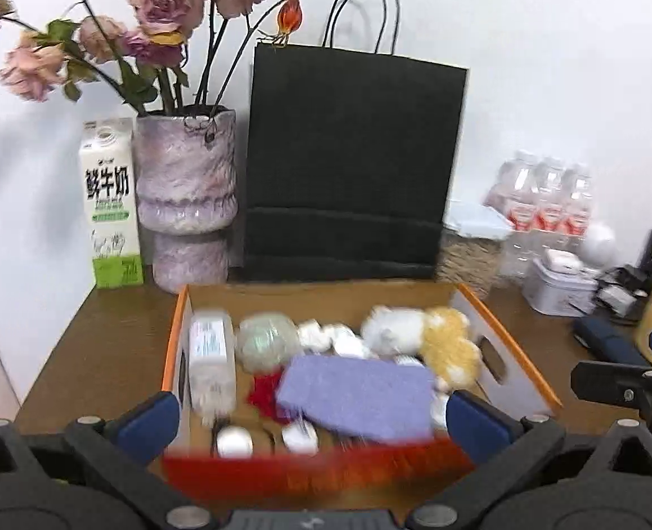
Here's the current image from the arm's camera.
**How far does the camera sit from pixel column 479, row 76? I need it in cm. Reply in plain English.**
Estimated at 54.7 centimeters.

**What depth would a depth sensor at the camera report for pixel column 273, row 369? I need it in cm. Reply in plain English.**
It's 39.2 centimeters away.

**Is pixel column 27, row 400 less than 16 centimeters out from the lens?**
No

